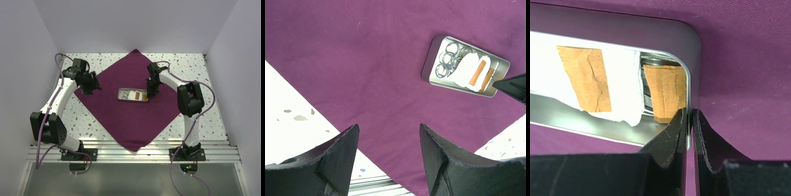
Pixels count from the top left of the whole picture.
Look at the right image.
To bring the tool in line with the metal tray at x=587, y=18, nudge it left.
